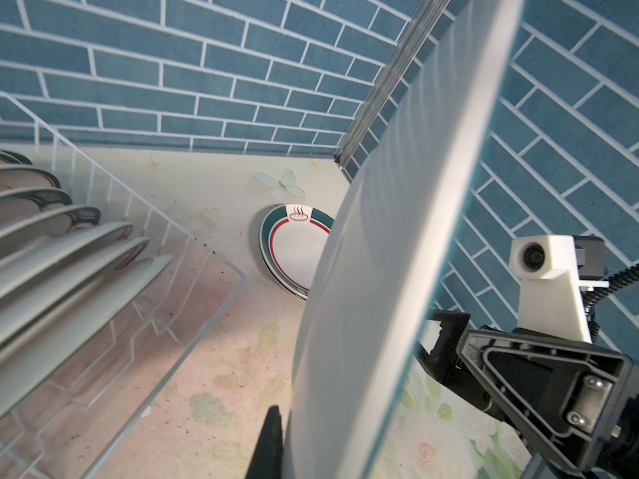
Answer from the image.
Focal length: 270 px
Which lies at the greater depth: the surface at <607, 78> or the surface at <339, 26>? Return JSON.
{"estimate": "surface at <339, 26>"}

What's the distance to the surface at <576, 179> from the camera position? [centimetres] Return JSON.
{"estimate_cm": 48.4}

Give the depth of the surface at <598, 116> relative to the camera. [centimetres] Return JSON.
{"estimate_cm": 46.4}

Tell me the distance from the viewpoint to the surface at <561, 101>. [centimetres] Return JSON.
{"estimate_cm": 49.0}

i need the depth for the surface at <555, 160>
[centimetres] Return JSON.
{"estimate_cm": 49.9}

